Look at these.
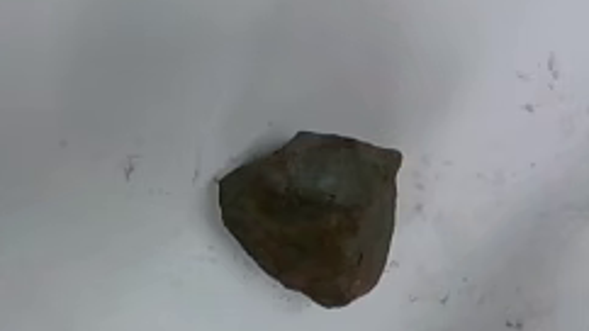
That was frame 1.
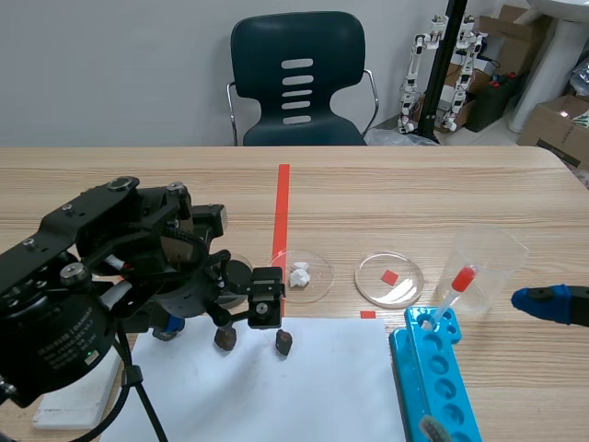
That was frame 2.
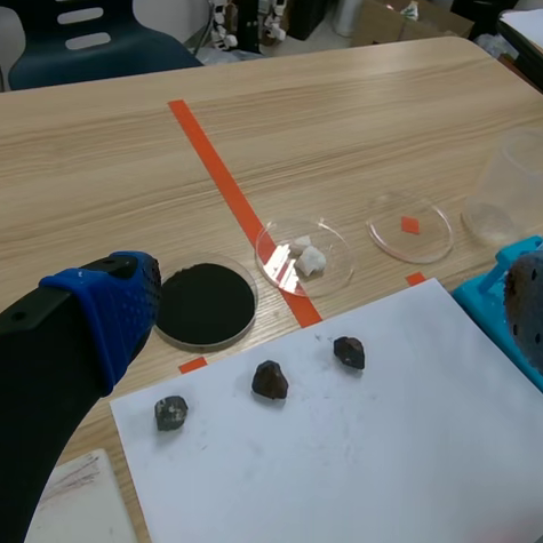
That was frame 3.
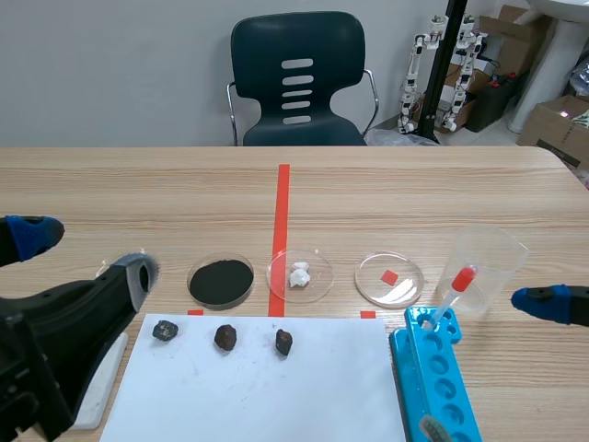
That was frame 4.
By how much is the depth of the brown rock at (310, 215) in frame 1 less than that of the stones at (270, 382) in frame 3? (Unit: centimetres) 19.4 cm
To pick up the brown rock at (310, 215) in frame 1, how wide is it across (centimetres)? Approx. 2.5 cm
